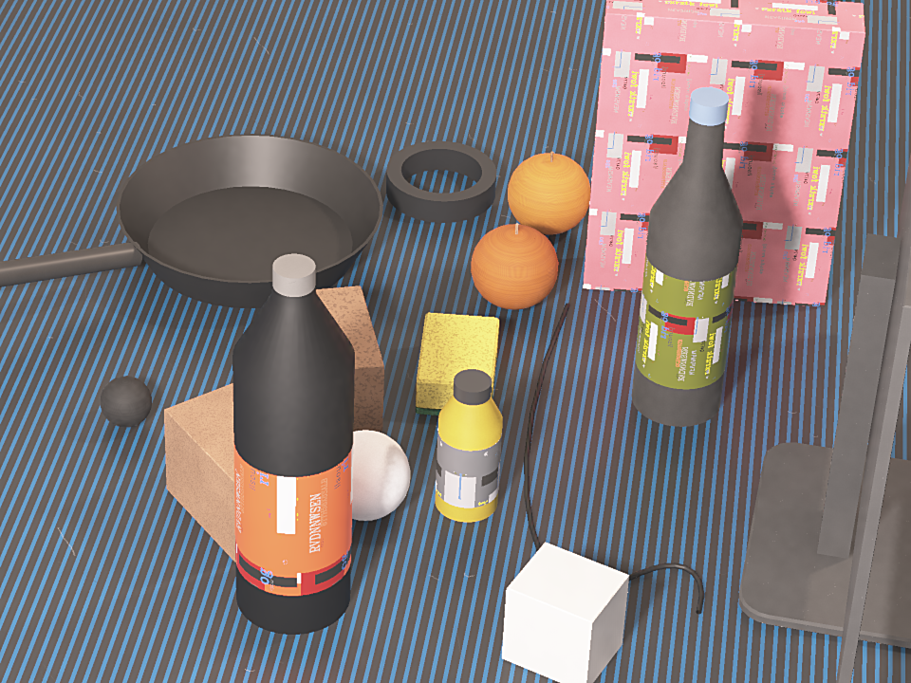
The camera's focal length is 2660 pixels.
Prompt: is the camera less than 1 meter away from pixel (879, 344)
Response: no

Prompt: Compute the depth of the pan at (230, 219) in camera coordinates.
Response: 2.45 meters

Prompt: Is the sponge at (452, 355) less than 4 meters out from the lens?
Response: yes

